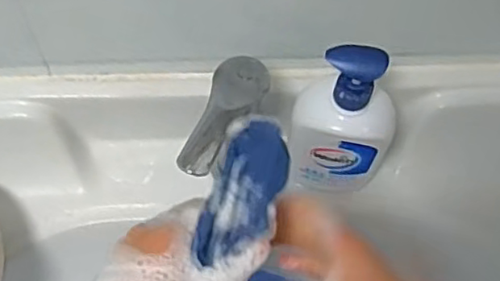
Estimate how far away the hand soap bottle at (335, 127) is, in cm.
56.7
